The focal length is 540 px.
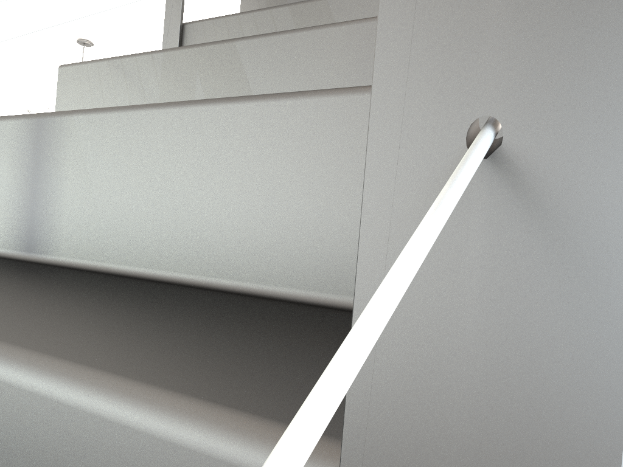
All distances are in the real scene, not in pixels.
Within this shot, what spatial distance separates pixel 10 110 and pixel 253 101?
454cm

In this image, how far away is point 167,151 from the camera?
1.61 feet

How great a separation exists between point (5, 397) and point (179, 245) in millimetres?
301

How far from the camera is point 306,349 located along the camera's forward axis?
0.23m

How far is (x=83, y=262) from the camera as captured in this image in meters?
0.55

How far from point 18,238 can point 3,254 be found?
3 cm

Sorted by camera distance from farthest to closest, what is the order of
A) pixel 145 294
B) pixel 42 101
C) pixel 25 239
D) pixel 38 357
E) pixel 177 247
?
pixel 42 101 > pixel 25 239 > pixel 177 247 > pixel 145 294 > pixel 38 357

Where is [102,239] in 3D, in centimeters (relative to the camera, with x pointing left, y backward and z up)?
(21, -53, 1)

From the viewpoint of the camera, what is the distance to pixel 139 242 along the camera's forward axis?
0.51 meters

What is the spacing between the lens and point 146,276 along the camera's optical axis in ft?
1.63

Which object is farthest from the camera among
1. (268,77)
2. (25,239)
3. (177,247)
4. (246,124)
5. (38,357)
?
(268,77)

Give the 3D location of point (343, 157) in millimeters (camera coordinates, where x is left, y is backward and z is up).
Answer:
(-24, -400, 67)

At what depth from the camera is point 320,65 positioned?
0.70 meters

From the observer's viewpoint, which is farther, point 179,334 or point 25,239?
point 25,239

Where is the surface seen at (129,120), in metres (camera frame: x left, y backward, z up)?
(0.17, -0.52, 0.12)

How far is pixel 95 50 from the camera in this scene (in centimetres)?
307

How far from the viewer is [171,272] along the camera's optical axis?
484 mm

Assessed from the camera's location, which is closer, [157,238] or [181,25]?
[157,238]

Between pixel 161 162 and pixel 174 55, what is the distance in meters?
0.41

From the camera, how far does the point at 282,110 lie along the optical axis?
1.41 ft

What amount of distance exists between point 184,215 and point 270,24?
696 mm

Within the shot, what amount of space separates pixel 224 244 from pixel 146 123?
150 millimetres
